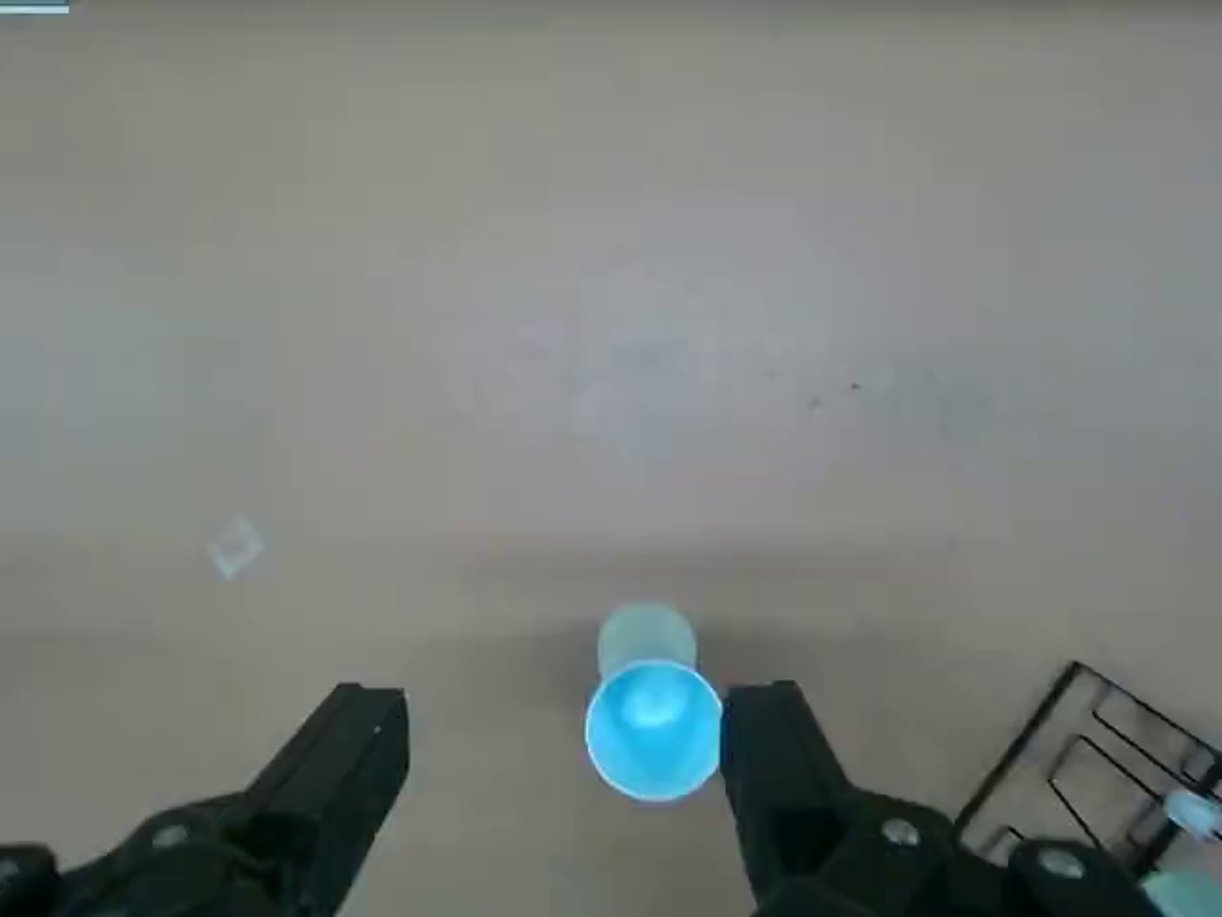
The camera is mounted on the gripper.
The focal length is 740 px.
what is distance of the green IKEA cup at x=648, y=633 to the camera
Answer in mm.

501 mm

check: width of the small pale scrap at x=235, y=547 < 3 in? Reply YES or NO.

YES

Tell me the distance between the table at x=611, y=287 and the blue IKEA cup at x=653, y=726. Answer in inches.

12.3 in

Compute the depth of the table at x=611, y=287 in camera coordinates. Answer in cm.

54.7 cm

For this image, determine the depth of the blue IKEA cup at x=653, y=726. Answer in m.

0.490 m

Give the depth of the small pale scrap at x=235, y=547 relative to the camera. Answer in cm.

57.0 cm

